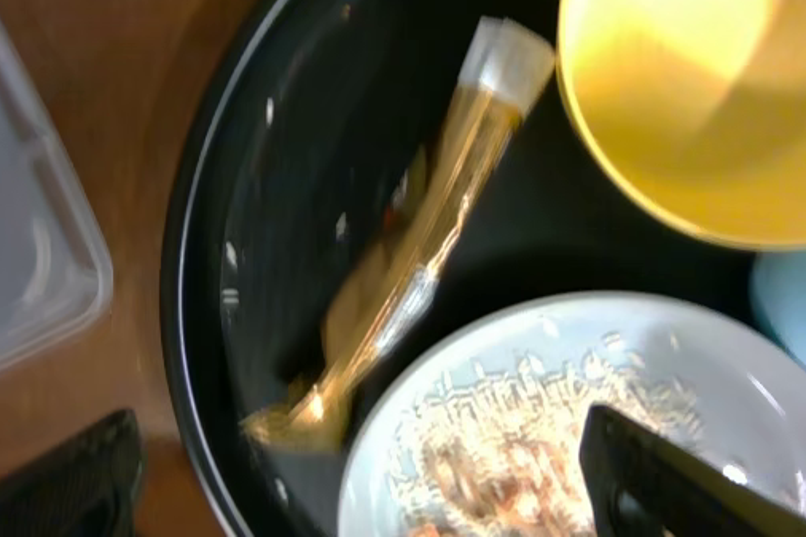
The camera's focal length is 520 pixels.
Which of the grey plate located at (555, 394) and the gold wrapper is the closer one to the gripper's fingertips? -> gold wrapper
Is the robot hand farther left than the yellow bowl located at (717, 93)? Reply YES or NO. -> YES
To get to the grey plate located at (555, 394), does the yellow bowl located at (717, 93) need to travel up or down in the frame? -> down
